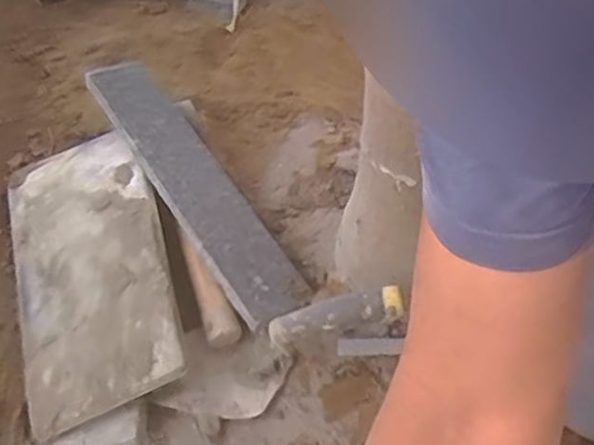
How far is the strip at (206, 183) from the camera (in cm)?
72.6
